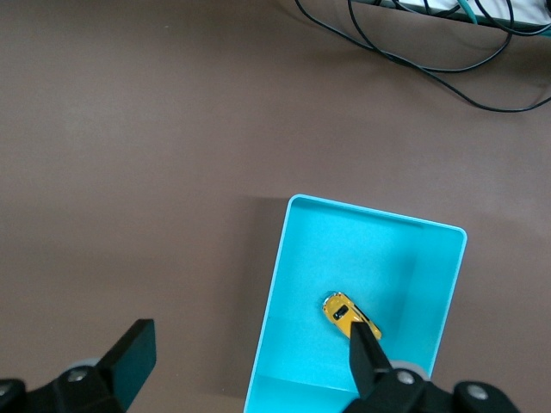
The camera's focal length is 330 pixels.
Comparing pixel column 455, row 275 and pixel column 337, row 27, the more distant object is pixel column 337, row 27.
Between the car at column 349, row 315 and pixel column 474, row 206, the distance is 27 centimeters.
Going straight from pixel column 60, row 239 to pixel column 281, row 134 covers 38 centimeters.
The car at column 349, row 315 has a depth from the camera of 49 centimeters.
The distance between the lens and pixel column 281, row 134 is 52 centimeters.
Looking through the camera, pixel column 60, row 239 is about 52 centimeters away.
In camera coordinates, pixel column 412, row 153 has a depth of 53 centimeters.
